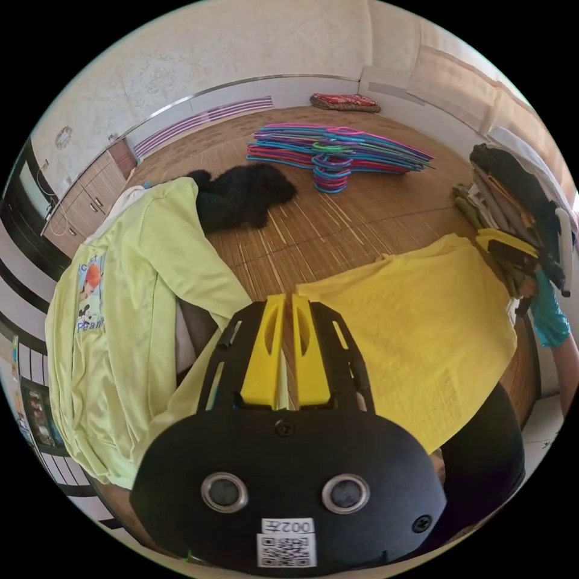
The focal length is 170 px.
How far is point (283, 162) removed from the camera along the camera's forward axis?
37.7cm

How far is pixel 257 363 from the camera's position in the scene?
0.073m

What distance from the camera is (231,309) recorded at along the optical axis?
0.164 metres

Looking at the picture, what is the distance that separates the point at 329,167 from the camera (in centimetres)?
24.5

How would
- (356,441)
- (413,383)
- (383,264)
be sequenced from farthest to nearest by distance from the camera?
(383,264) > (413,383) > (356,441)

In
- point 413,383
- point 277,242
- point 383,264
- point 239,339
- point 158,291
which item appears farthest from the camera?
point 277,242

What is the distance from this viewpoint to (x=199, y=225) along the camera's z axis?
8.82 inches

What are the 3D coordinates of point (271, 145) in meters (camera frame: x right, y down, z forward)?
(-0.059, -0.393, 0.347)

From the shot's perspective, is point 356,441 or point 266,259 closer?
point 356,441

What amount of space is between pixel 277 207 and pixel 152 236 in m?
0.216

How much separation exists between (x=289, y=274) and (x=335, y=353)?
16.3 cm

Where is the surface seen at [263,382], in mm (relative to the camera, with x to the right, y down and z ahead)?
(-12, 37, 65)

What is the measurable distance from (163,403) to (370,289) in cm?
26.4

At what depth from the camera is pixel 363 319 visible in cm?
18.4

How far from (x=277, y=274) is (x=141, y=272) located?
20.1 cm

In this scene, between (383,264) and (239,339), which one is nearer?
(239,339)

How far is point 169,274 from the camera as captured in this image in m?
0.173

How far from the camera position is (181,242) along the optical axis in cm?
18.4

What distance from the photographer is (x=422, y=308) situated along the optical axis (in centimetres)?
18.4

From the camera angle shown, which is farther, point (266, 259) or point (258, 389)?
point (266, 259)

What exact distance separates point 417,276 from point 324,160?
0.249m

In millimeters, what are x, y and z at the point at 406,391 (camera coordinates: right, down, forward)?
(122, 105, 143)

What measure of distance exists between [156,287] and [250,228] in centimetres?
17.5
